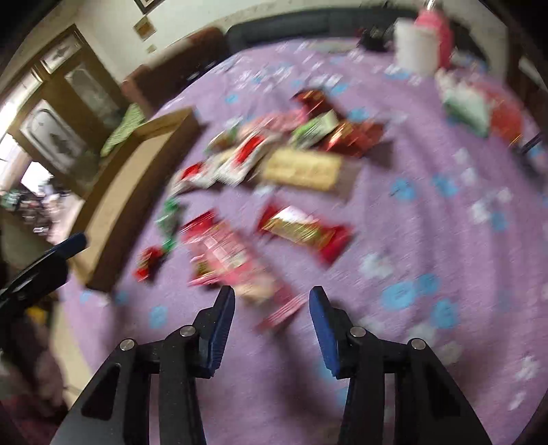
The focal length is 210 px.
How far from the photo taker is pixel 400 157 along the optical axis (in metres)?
0.159

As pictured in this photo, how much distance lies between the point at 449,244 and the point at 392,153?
0.100 m

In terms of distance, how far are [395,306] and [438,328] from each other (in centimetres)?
3.8

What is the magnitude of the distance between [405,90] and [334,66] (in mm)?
149

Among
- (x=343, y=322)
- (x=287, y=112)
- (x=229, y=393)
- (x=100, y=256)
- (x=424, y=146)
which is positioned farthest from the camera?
(x=287, y=112)

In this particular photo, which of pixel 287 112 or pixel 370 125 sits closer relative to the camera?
pixel 370 125

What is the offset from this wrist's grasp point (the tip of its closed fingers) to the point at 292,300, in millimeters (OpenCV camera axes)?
(14, 7, 10)

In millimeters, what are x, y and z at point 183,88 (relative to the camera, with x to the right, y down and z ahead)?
(-608, -1026, 1097)

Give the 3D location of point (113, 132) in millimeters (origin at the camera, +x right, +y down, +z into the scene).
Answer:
(-2354, -1552, 2202)

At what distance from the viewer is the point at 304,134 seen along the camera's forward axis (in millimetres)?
188

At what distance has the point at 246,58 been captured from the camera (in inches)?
18.41

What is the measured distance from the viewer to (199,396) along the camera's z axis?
0.399ft

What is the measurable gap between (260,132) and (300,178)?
8.2 centimetres

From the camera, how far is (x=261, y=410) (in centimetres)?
10.7

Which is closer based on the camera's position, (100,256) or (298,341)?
(298,341)

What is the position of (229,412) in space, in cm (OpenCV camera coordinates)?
(-3.0, 12.8, 11.0)

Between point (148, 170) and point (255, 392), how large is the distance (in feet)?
0.883

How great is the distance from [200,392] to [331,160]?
217 mm

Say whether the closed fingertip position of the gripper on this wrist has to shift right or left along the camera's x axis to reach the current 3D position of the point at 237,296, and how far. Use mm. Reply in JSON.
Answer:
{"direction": "left", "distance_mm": 26}

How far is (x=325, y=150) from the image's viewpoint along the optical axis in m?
0.180

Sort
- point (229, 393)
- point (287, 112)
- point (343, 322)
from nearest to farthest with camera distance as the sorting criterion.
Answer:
point (343, 322)
point (229, 393)
point (287, 112)

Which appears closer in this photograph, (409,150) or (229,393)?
(229,393)

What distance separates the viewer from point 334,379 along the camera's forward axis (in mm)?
105

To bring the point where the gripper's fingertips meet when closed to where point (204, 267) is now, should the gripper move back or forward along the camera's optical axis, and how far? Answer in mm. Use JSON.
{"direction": "forward", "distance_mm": 29}

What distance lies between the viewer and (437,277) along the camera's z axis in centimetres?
11.0

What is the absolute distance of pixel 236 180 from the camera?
18.8 centimetres

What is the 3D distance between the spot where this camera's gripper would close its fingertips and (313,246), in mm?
45
